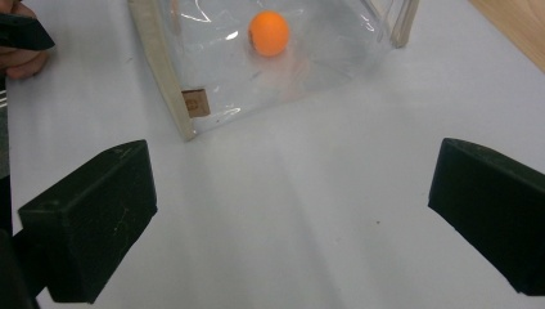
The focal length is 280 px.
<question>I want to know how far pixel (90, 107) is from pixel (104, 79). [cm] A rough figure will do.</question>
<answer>Somewhere around 4 centimetres.</answer>
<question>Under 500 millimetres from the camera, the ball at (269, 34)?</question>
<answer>Yep.</answer>
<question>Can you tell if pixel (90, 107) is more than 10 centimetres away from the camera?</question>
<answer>Yep.</answer>
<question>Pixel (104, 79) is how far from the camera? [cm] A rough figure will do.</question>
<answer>About 29 centimetres.</answer>
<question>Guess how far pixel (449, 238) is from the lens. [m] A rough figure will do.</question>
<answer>Around 0.21 metres.</answer>
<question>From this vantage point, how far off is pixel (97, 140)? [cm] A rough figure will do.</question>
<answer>Approximately 26 centimetres.</answer>
